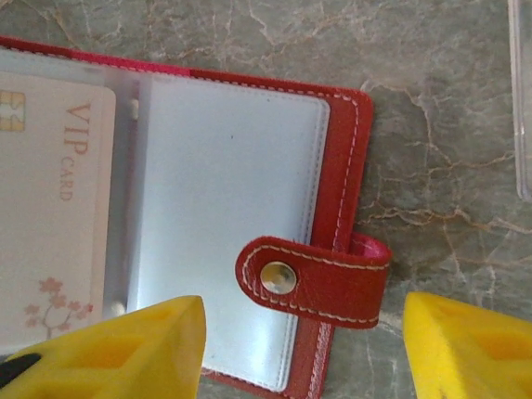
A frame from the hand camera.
finger-to-credit card near (x=51, y=224) gap = 8 centimetres
